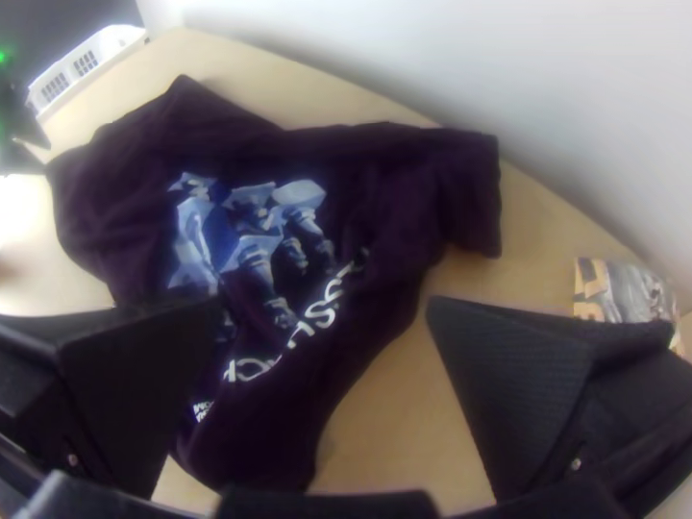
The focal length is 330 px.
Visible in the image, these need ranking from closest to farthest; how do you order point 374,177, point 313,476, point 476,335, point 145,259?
point 476,335 < point 313,476 < point 145,259 < point 374,177

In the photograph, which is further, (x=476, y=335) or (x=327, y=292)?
(x=327, y=292)

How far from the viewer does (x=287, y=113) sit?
1.424ft

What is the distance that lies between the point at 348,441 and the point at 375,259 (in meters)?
0.168

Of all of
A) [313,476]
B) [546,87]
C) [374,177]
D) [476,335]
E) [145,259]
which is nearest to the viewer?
[476,335]

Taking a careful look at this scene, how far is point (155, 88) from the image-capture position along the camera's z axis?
1.549 feet

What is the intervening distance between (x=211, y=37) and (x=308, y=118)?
38.9 centimetres

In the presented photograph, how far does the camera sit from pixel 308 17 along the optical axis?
624 mm

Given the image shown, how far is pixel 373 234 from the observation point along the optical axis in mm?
315

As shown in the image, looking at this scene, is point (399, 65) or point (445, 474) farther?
point (399, 65)

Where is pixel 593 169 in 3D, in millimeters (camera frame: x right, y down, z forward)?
(470, -151, 476)

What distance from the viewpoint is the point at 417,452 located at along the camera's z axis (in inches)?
10.30

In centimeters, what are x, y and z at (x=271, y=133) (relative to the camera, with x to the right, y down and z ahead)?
(-9.7, -16.5, 40.3)

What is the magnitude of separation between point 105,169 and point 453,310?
0.502 metres

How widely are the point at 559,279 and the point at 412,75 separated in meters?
0.495

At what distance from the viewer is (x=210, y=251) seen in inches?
11.65

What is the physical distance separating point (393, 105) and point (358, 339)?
1.145 ft

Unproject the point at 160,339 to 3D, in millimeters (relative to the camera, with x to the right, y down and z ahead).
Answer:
(-44, 20, 68)

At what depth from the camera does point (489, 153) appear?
371 millimetres

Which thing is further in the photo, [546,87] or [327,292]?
[546,87]

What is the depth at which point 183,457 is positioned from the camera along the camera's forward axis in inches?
8.24

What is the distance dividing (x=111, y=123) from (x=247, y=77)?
26.1 centimetres

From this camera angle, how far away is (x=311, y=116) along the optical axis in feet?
1.417
